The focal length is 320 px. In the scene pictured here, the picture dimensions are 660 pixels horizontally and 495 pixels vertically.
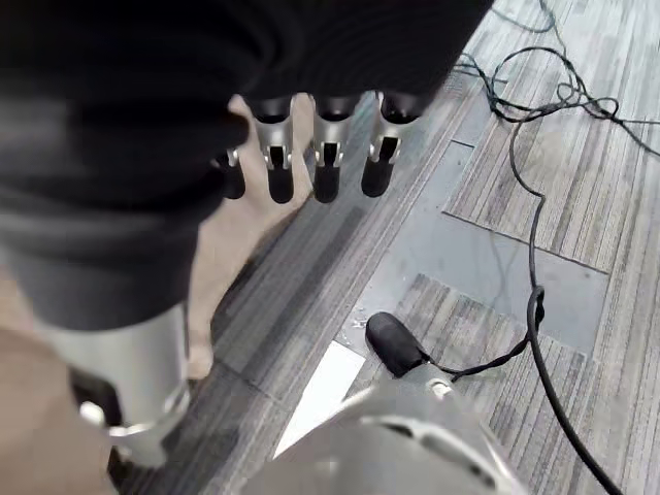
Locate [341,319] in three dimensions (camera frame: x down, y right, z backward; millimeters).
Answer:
(97, 34, -584)

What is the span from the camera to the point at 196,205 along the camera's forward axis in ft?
0.206

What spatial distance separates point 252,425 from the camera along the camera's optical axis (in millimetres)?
530

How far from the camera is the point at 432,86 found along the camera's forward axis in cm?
8.6

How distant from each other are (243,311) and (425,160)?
0.498m

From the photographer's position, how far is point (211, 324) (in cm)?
60.8

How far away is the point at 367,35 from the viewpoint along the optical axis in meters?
0.063

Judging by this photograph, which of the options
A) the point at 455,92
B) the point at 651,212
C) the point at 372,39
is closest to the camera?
the point at 372,39

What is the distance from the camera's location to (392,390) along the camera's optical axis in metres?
0.253

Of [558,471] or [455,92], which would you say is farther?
[455,92]

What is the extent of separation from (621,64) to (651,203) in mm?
387

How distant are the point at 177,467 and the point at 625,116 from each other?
1090 millimetres

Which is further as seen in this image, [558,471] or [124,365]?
[558,471]

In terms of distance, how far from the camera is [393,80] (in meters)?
0.077

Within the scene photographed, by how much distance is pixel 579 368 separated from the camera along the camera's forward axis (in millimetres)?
496

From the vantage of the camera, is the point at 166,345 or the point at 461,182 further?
the point at 461,182

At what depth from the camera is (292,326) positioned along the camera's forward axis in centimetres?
59.0

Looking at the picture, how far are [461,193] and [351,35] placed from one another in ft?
2.178

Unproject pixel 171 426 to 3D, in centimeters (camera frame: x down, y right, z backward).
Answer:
(4.2, -4.0, -8.5)

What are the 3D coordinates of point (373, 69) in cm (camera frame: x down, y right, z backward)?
(-4.4, 1.1, -7.2)

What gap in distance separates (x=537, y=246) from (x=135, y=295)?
67.6 cm

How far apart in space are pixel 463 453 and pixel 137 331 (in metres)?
0.167

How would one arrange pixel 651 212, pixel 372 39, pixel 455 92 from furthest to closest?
pixel 455 92 > pixel 651 212 > pixel 372 39
